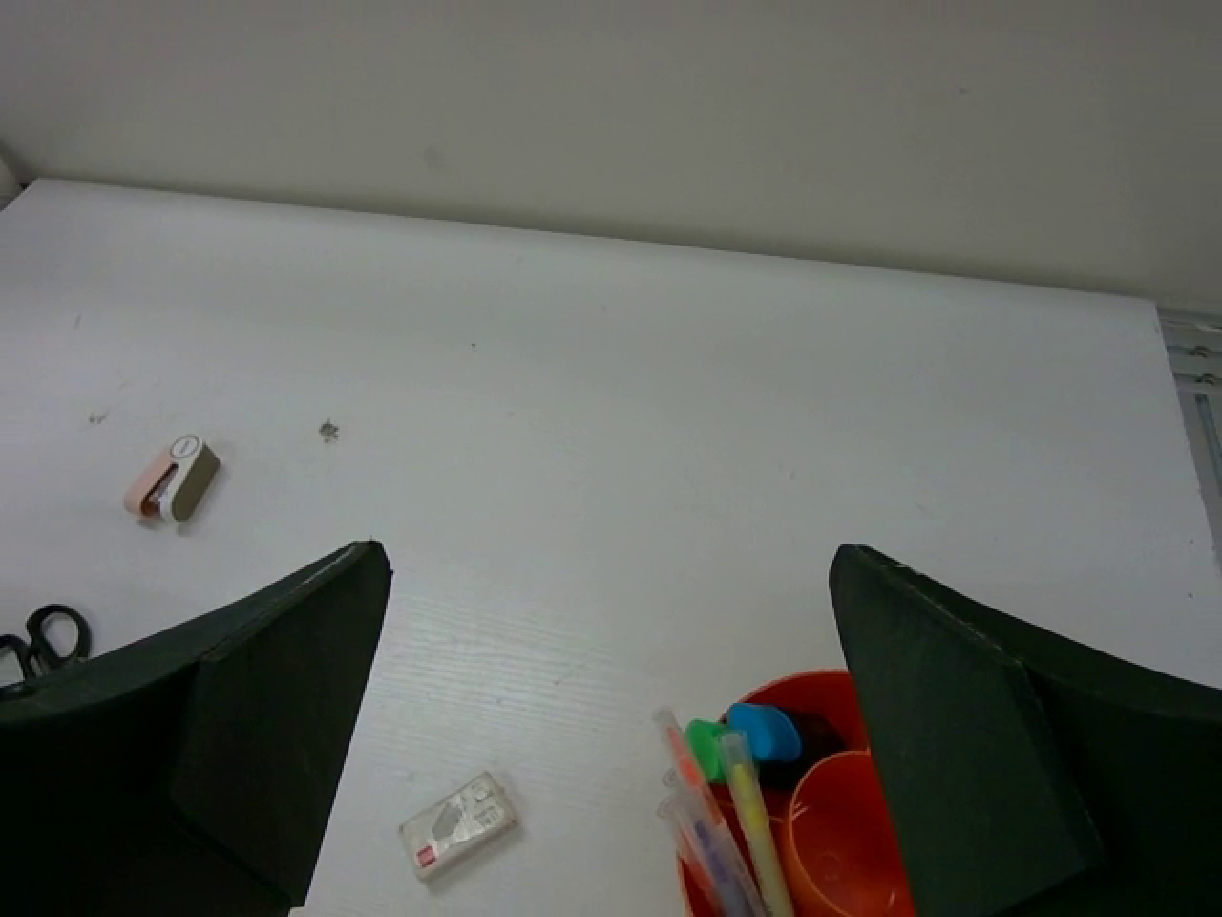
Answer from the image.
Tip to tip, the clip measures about 6.3 cm.
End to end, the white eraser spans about 5.7 cm.
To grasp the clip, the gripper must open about 4.2 cm.
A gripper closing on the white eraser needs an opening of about 3.0 cm.
